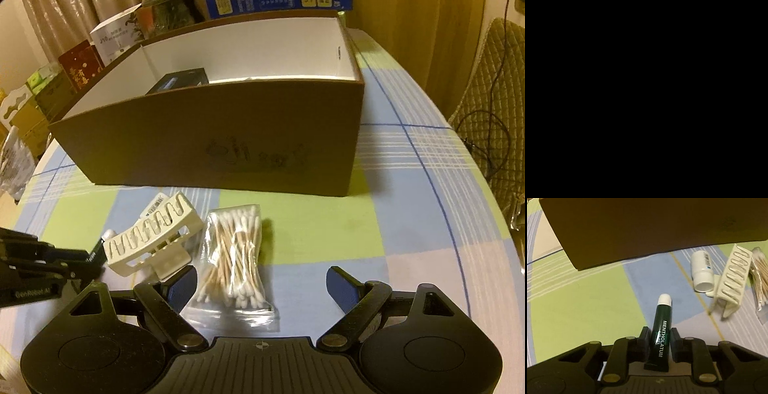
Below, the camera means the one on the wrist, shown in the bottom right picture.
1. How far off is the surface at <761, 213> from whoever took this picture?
173 millimetres
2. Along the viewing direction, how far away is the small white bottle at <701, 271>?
179 millimetres
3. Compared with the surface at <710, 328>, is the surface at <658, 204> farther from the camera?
no
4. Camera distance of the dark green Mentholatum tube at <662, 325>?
152 millimetres
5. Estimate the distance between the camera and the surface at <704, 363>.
70 millimetres
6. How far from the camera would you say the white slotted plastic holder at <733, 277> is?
153 millimetres
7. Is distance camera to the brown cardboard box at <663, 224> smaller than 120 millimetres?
no
